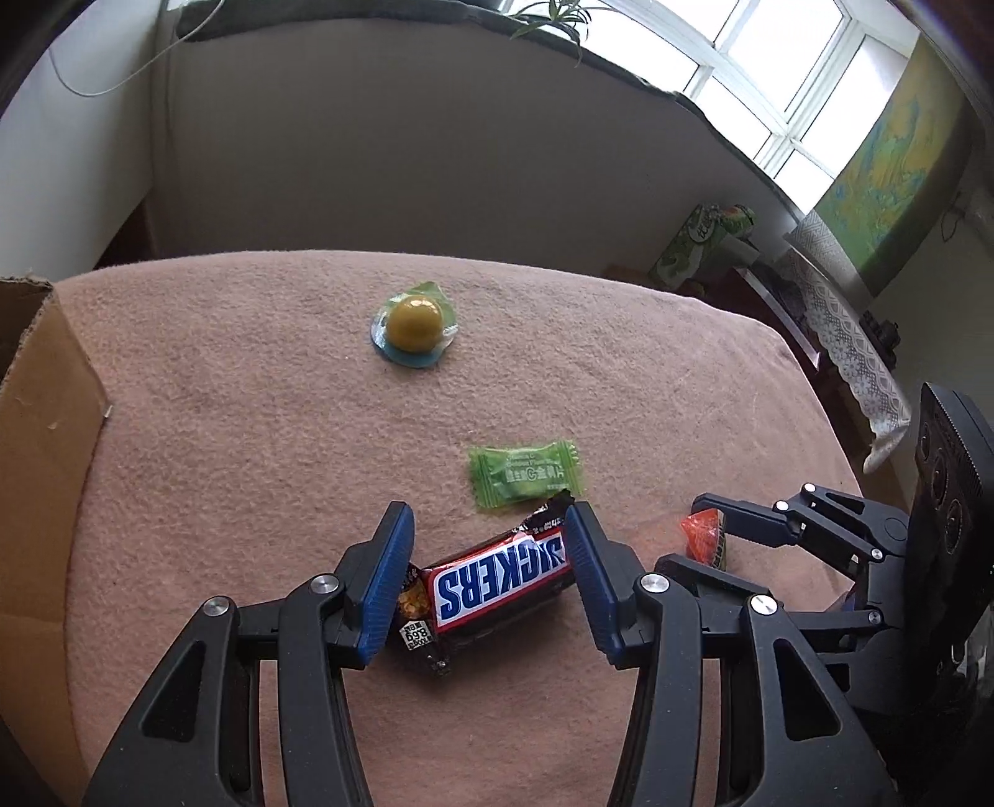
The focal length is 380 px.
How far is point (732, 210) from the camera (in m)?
0.675
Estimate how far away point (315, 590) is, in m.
0.073
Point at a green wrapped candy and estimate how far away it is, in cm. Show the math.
Location: (525, 475)
Endpoints: (523, 447), (527, 500)
Span in the image = √((527 - 523)² + (500 - 447)²) = 53 px
Real span ≈ 2.2 cm
Depth = focal length × real span / span in the image = 380 × 2.2 / 53 = 15.8 cm
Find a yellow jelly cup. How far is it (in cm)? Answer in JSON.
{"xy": [415, 323], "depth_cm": 16.0}
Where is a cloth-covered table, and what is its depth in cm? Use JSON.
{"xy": [249, 435], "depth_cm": 12.2}
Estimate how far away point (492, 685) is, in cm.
10.5
